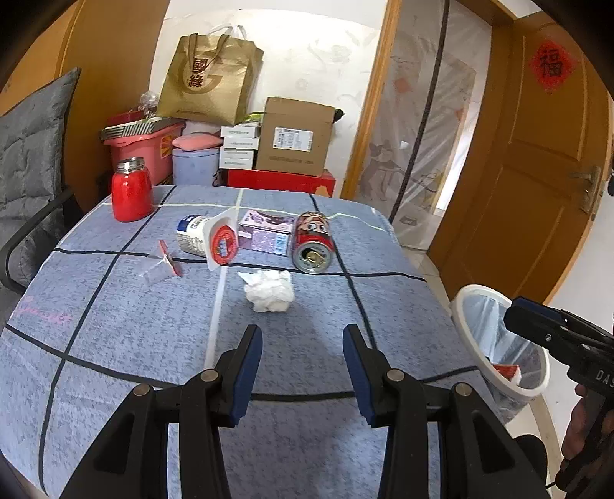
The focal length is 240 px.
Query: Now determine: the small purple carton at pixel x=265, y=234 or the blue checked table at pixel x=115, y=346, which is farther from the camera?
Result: The small purple carton.
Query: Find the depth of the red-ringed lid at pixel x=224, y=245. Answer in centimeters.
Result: Approximately 27.1 cm.
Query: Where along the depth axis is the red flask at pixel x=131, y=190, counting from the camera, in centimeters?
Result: It's about 29.5 cm away.
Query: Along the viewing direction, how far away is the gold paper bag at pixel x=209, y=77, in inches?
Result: Close to 19.5 in.
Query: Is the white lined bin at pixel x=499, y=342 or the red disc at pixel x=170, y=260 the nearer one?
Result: The red disc, by the look of it.
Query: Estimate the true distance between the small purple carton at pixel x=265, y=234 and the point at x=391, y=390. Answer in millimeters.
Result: Approximately 257 mm.
